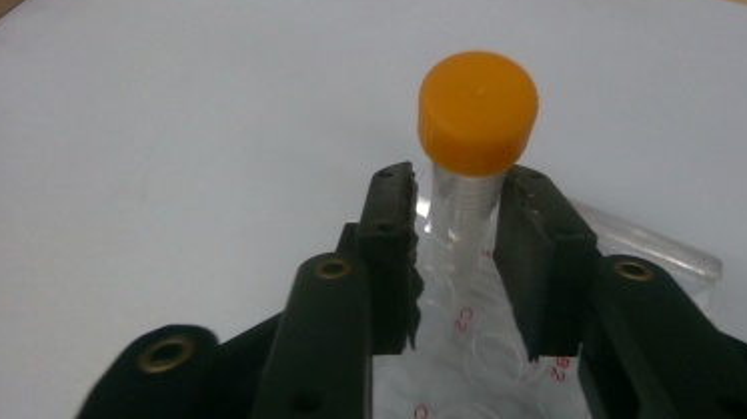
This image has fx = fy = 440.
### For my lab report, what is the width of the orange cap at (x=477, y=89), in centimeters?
1.6 cm

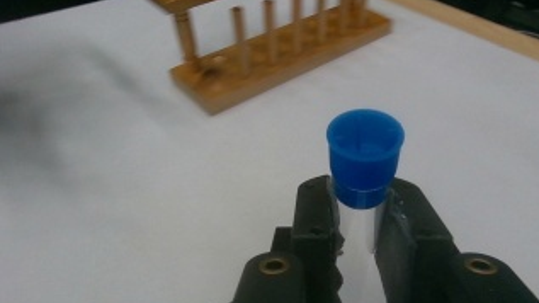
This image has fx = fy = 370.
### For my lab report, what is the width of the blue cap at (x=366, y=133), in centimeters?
1.3 cm

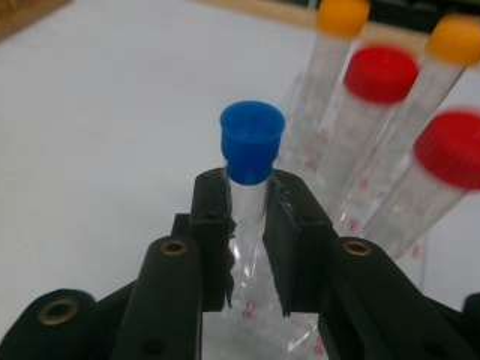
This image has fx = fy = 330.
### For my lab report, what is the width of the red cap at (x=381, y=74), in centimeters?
2.0 cm

